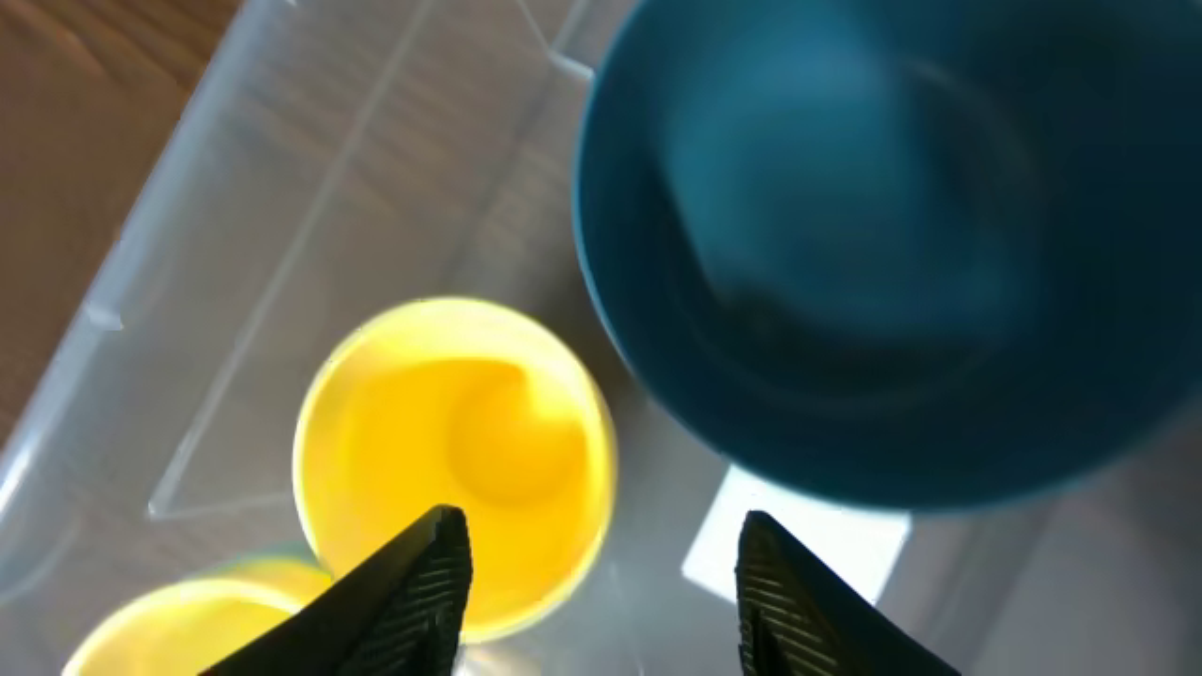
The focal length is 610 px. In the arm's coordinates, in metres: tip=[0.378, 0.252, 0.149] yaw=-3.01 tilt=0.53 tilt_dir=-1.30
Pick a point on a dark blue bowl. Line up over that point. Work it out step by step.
Dark blue bowl: at (883, 245)
Where the gripper would land: (626, 460)
Offset right in the image: about 0.092 m
Offset up in the image: about 0.080 m
Image right, in the arm's axes = (cos(yaw), sin(yaw)) = (cos(-3.01), sin(-3.01)) = (-0.991, -0.131)
Image up, in the arm's axes = (-sin(yaw), cos(yaw)) = (0.131, -0.991)
Move = offset right * image right + offset up * image up = 0.092 * (-0.991, -0.131) + 0.080 * (0.131, -0.991) = (-0.081, -0.091) m
New position = tip + move = (0.378, 0.252) + (-0.081, -0.091) = (0.297, 0.161) m
Length of the move = sqrt((-0.081)^2 + (-0.091)^2) = 0.122 m
Lined up to begin with (within 0.02 m)? 0.122 >= 0.02, so no
